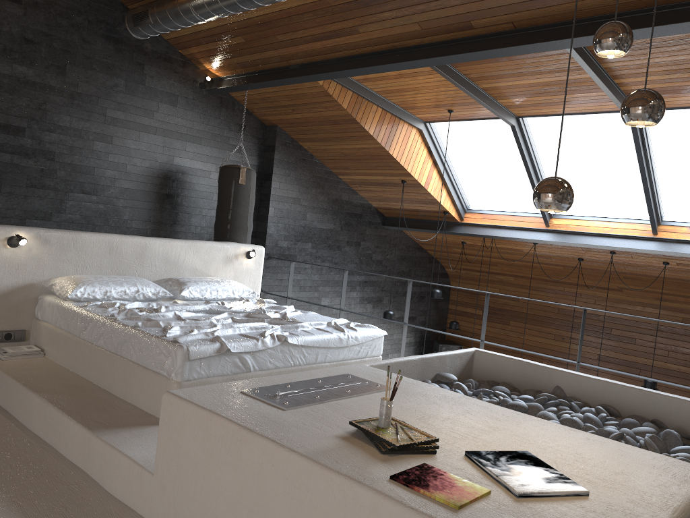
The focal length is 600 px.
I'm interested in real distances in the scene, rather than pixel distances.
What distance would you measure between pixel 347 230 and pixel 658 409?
5.90 m

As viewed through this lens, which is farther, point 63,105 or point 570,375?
point 63,105

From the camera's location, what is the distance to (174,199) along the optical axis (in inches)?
275

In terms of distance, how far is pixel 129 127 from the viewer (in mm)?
6468

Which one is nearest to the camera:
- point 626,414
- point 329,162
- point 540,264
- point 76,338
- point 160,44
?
point 626,414

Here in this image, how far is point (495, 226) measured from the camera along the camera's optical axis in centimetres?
838

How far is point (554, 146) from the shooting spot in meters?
7.08

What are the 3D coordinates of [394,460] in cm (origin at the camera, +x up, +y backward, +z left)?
(-68, -202, -17)

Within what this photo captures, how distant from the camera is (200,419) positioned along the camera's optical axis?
7.76ft

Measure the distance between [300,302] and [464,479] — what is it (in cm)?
659

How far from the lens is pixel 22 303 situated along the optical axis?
4448 millimetres

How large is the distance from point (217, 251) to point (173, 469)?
338 centimetres

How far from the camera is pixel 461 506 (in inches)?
67.1

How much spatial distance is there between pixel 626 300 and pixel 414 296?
336cm

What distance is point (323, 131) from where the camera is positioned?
7459 millimetres

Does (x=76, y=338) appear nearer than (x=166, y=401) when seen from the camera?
No

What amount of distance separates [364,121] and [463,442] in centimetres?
521

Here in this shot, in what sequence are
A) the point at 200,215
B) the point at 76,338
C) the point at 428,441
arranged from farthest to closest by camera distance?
the point at 200,215
the point at 76,338
the point at 428,441

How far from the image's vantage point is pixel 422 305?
10.7 meters

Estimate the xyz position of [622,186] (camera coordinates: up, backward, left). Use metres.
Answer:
(0.83, -6.99, -3.24)

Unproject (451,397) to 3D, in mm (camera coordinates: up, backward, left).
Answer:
(-687, -2939, -525)

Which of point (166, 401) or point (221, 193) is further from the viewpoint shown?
point (221, 193)

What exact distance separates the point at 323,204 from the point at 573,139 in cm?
344
